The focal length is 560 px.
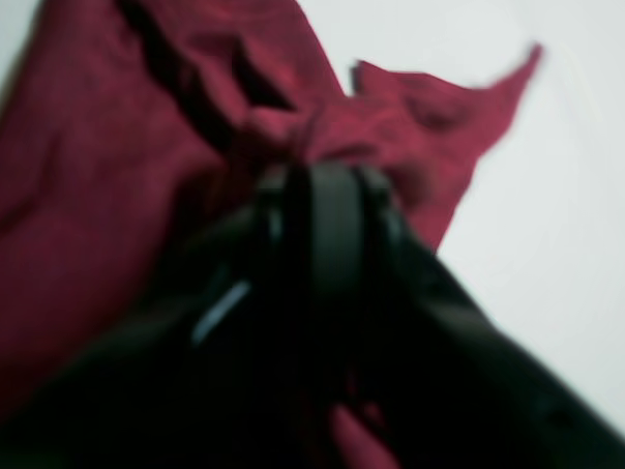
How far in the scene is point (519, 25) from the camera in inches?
11.22

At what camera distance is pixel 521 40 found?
27.8 cm

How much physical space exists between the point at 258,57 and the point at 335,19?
5.5cm

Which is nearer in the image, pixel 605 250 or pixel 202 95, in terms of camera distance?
pixel 202 95

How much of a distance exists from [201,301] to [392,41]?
18.3 centimetres

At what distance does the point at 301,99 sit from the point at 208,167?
0.139 ft

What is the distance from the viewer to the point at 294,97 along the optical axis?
0.183 meters

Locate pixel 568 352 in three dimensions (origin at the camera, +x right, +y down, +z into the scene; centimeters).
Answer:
(9.5, 4.4, 21.0)

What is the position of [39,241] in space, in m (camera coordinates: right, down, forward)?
(-0.065, 0.002, 0.134)

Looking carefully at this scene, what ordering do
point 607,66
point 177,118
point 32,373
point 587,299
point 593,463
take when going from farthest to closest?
point 607,66, point 587,299, point 177,118, point 32,373, point 593,463

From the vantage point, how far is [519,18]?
0.288m

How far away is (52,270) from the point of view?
13.3 cm

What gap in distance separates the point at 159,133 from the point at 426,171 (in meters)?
0.092

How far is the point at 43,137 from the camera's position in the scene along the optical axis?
15.0cm

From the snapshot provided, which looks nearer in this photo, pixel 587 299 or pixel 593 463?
pixel 593 463

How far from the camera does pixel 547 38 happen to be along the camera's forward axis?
0.955 feet

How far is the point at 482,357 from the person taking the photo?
0.071 meters

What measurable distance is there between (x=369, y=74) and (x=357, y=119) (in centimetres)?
3.5

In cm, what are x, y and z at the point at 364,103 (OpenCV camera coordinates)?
(1.9, -4.7, 20.1)

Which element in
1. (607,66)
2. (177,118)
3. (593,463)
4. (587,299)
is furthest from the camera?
(607,66)

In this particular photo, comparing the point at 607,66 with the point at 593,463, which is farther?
the point at 607,66

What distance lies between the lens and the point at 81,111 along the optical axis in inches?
6.20

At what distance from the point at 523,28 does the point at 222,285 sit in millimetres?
257
